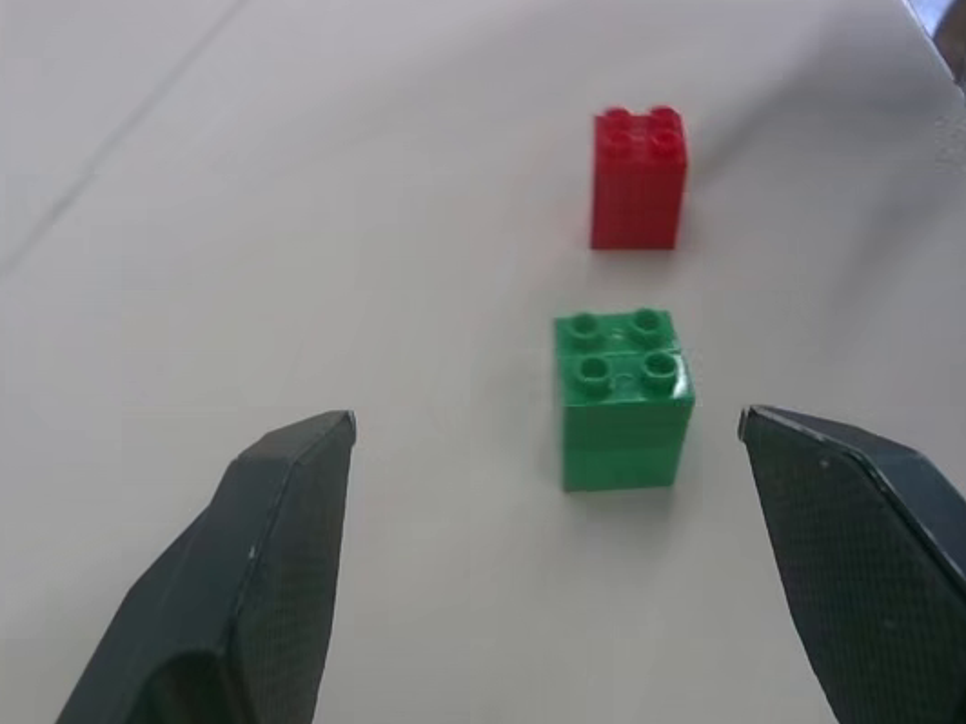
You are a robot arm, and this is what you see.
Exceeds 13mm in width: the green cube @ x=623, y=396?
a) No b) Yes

b) Yes

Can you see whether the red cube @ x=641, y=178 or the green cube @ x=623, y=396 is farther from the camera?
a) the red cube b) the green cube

a) the red cube

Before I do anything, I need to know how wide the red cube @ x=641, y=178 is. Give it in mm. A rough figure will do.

30mm.

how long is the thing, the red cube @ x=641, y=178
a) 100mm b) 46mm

b) 46mm

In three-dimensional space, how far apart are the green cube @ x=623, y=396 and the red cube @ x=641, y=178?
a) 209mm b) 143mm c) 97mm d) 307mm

c) 97mm

